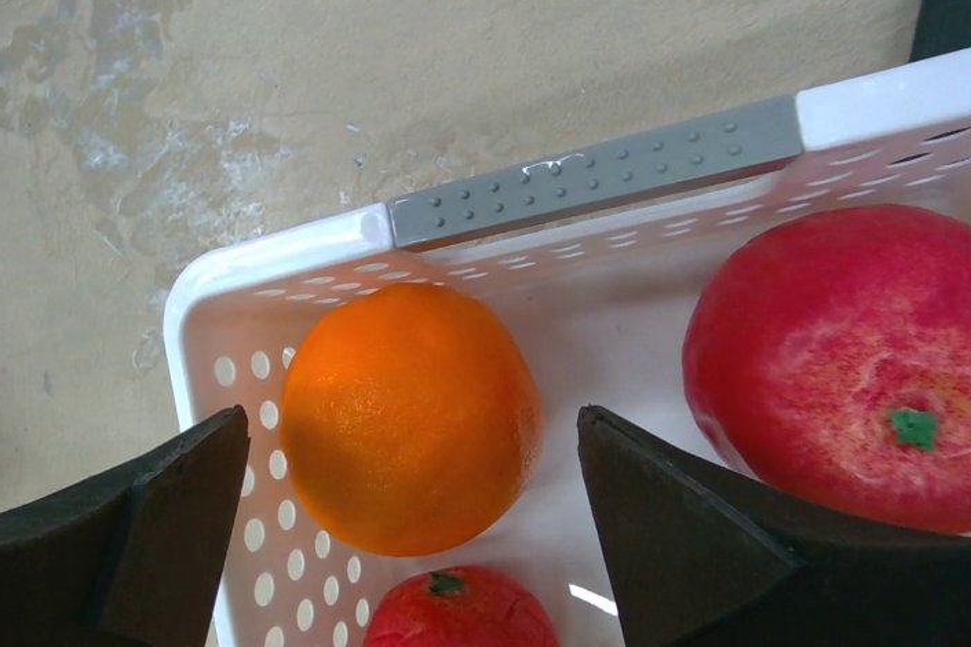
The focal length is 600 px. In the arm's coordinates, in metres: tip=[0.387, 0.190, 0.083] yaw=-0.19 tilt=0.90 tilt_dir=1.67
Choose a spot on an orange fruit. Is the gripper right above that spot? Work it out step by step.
Orange fruit: pixel (411, 423)
Going straight down, the gripper lands at: (412, 430)
Offset right in the picture ≈ 0.004 m
Offset up in the picture ≈ 0.003 m
Picture right, in the arm's axes = (cos(yaw), sin(yaw)) = (cos(-0.19), sin(-0.19)) = (0.982, -0.189)
Picture up, in the arm's axes = (-sin(yaw), cos(yaw)) = (0.189, 0.982)
Move = offset right × picture right + offset up × picture up = 0.004 × (0.982, -0.189) + 0.003 × (0.189, 0.982) = (0.004, 0.002) m
Goal = tip + move = (0.387, 0.190) + (0.004, 0.002) = (0.391, 0.192) m
Length of the move = √(0.004² + 0.002²) = 0.004 m
Lined up (within 0.02 m)? 0.004 < 0.02, so yes
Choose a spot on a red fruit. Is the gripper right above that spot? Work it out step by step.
Red fruit: pixel (463, 606)
Going straight down, the gripper lands at: (412, 430)
Offset right in the picture ≈ 0.005 m
Offset up in the picture ≈ -0.054 m
Picture right, in the arm's axes = (cos(yaw), sin(yaw)) = (cos(-0.19), sin(-0.19)) = (0.982, -0.189)
Picture up, in the arm's axes = (-sin(yaw), cos(yaw)) = (0.189, 0.982)
Move = offset right × picture right + offset up × picture up = 0.005 × (0.982, -0.189) + (-0.054) × (0.189, 0.982) = (-0.005, -0.054) m
Goal = tip + move = (0.387, 0.190) + (-0.005, -0.054) = (0.382, 0.136) m
Length of the move = √((-0.005)² + (-0.054)²) = 0.054 m
Lined up (within 0.02 m)? 0.054 ≥ 0.02, so no
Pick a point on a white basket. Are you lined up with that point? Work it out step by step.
White basket: pixel (590, 282)
Going straight down, the gripper lands at: (412, 430)
Offset right in the picture ≈ 0.039 m
Offset up in the picture ≈ 0.041 m
Picture right, in the arm's axes = (cos(yaw), sin(yaw)) = (cos(-0.19), sin(-0.19)) = (0.982, -0.189)
Picture up, in the arm's axes = (-sin(yaw), cos(yaw)) = (0.189, 0.982)
Move = offset right × picture right + offset up × picture up = 0.039 × (0.982, -0.189) + 0.041 × (0.189, 0.982) = (0.046, 0.033) m
Goal = tip + move = (0.387, 0.190) + (0.046, 0.033) = (0.433, 0.223) m
Length of the move = √(0.046² + 0.033²) = 0.057 m
Lined up (within 0.02 m)? 0.057 ≥ 0.02, so no
